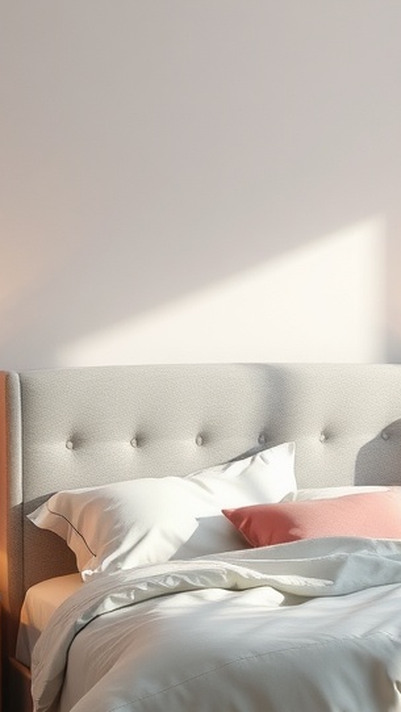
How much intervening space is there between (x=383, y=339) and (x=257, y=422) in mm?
582

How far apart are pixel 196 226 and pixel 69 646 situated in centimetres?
171

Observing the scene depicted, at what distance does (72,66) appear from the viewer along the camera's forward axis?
4463 millimetres

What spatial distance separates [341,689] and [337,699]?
0.03 metres

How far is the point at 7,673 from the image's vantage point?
13.8 feet

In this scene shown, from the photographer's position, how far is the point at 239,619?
9.88ft

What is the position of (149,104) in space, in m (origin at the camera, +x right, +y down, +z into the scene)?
(-0.16, -0.79, 4.53)

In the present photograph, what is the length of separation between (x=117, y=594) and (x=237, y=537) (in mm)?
796

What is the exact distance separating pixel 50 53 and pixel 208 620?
2.13 m

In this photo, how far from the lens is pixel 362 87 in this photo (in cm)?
476

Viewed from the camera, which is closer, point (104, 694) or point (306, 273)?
point (104, 694)

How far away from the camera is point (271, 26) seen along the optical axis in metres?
4.67

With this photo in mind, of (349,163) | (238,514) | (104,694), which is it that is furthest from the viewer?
(349,163)

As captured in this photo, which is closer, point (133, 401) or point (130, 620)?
point (130, 620)

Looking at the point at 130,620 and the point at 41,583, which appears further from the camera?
the point at 41,583

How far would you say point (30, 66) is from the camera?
4423 millimetres

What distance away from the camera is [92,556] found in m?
3.94

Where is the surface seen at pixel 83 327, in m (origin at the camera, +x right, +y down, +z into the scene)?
(-0.36, -0.09, 4.44)

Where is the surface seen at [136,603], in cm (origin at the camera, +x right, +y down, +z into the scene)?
(-15, 57, 329)

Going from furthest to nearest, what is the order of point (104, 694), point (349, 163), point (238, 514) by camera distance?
point (349, 163) > point (238, 514) > point (104, 694)

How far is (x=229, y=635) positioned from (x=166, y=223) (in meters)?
1.93

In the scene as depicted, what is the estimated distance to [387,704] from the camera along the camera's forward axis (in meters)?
2.78

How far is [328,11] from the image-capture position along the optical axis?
473 centimetres
